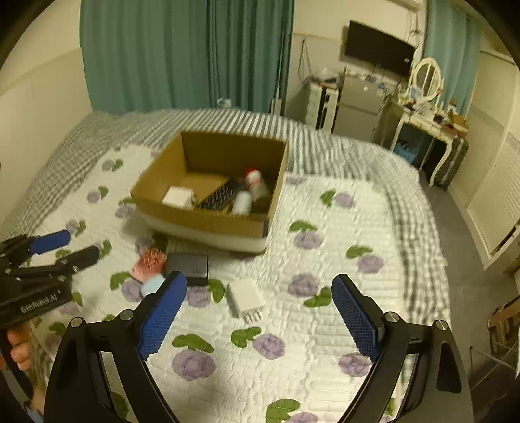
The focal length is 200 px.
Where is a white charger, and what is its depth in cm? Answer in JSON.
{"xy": [245, 299], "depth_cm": 26.2}
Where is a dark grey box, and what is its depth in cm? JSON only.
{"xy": [190, 267], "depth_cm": 28.2}
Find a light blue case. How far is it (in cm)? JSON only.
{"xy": [151, 286], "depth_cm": 25.3}
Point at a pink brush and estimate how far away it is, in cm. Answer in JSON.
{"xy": [149, 262], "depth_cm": 30.0}
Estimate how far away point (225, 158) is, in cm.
40.4
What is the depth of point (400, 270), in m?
0.259
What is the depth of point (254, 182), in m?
0.382
